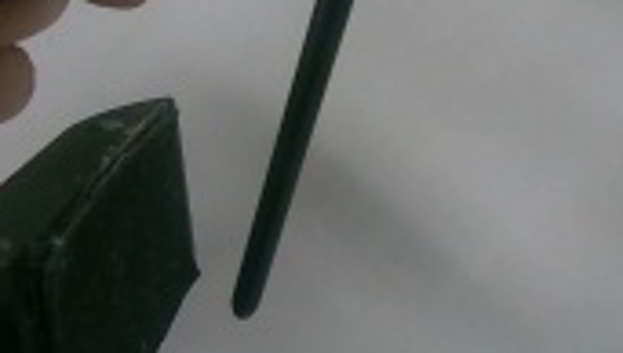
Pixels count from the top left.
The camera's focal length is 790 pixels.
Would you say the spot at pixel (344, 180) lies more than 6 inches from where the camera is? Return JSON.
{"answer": true}
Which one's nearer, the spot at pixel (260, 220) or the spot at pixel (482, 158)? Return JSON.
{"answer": "spot at pixel (260, 220)"}
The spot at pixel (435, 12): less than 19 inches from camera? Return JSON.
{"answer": true}
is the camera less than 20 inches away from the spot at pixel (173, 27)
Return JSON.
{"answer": true}
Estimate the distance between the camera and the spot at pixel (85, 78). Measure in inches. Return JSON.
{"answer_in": 15}
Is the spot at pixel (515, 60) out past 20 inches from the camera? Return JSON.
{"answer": false}
